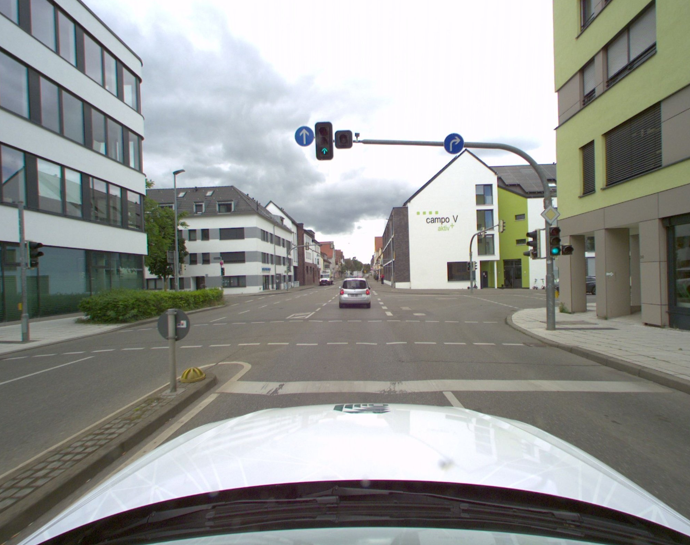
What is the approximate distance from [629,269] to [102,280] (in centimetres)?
4941

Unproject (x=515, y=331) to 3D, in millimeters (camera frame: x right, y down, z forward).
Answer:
(5045, 1723, 9700)

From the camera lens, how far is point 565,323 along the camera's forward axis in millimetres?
10494

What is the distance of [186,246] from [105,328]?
2824 cm

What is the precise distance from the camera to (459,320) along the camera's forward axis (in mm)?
12079

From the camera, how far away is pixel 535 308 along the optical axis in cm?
1541

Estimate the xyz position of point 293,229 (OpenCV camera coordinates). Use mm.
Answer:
(-8956, -7431, 58757)

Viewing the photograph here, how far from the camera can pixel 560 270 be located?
14268 millimetres

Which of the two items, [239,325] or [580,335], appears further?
[239,325]

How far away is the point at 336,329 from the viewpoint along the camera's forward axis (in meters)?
10.3

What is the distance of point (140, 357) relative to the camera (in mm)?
7420

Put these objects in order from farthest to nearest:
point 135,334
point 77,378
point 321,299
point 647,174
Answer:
point 321,299 > point 135,334 > point 647,174 > point 77,378

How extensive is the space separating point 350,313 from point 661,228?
10911 mm

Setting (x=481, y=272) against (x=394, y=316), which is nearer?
(x=394, y=316)

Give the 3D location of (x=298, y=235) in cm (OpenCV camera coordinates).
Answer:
(-859, -663, 6192)

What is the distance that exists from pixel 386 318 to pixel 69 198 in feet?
52.6

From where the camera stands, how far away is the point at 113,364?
22.4ft

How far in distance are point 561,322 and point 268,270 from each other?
35.8m

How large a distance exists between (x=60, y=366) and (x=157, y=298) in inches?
398

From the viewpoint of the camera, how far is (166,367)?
6375 millimetres

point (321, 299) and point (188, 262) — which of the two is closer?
point (321, 299)

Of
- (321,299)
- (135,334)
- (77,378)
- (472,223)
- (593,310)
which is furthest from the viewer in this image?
(472,223)

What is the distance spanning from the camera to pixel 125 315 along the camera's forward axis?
14098 mm
